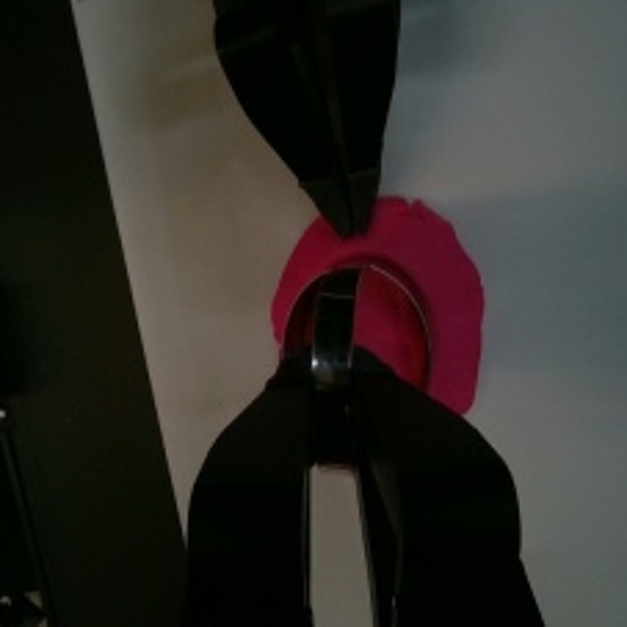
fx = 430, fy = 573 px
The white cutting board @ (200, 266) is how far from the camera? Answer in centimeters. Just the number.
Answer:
20.5
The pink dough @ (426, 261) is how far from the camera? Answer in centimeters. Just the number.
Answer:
17.5
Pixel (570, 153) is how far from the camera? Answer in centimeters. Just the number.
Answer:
16.8
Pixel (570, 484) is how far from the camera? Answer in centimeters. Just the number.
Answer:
18.7
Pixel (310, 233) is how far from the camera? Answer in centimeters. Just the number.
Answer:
19.1
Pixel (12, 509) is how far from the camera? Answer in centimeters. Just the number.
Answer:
26.1
